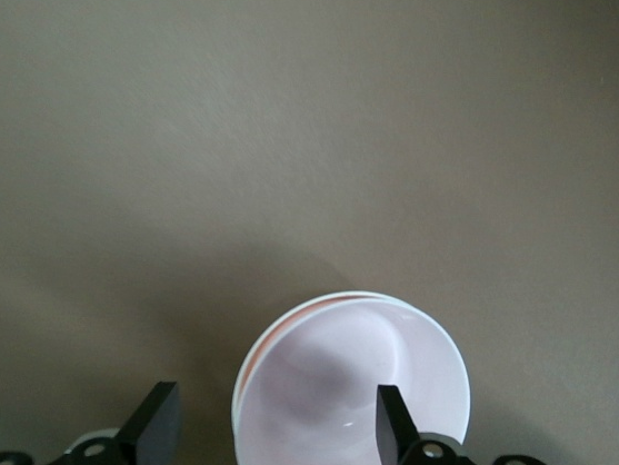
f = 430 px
lens-to-white-rimmed bowl at pixel [245, 379] distance - 21.7 centimeters
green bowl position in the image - Green bowl not visible
camera depth of the surface at [460, 40] - 25.9 centimeters
